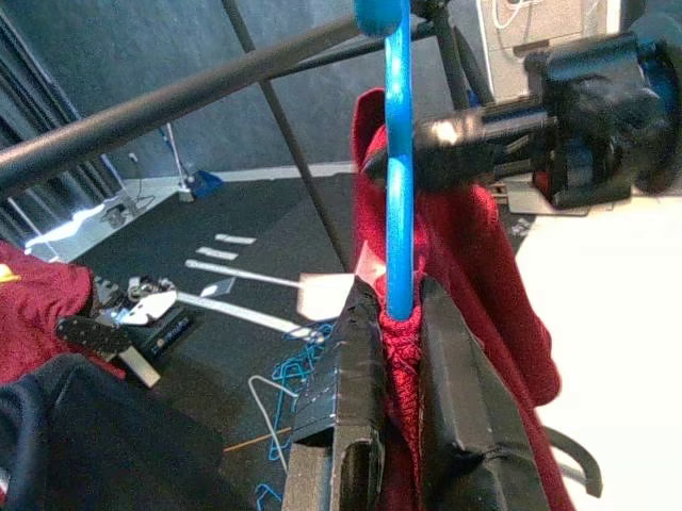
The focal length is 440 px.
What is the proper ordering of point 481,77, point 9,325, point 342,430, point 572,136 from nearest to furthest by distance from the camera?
point 342,430 → point 572,136 → point 481,77 → point 9,325

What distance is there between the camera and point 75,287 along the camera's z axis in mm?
1147

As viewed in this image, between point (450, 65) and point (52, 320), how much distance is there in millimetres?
1025

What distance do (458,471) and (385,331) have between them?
0.029 metres

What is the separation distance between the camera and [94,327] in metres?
1.019

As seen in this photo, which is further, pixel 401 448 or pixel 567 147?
pixel 567 147

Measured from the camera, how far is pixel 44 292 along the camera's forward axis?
1.096 meters

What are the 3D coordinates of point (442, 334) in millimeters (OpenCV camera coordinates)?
(17, 14, 74)

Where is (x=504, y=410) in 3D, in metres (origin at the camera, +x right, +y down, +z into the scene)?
(0.024, 0.024, 0.065)

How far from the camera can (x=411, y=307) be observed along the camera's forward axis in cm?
8.3

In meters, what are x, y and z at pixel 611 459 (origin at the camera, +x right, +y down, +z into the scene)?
(0.522, 0.401, 0.842)

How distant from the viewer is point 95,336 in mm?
1015

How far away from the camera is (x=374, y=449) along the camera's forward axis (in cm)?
6.1

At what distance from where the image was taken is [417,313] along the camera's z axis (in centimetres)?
8.3

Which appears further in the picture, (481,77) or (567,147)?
(481,77)

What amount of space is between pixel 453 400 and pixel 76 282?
4.349 ft

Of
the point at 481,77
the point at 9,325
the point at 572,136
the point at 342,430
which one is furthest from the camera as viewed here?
the point at 9,325

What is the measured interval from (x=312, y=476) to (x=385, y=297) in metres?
0.039

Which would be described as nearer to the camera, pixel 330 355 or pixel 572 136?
pixel 330 355

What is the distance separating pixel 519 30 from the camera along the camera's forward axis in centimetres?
128.5

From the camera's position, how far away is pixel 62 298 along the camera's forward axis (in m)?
1.082

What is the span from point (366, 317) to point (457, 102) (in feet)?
1.771
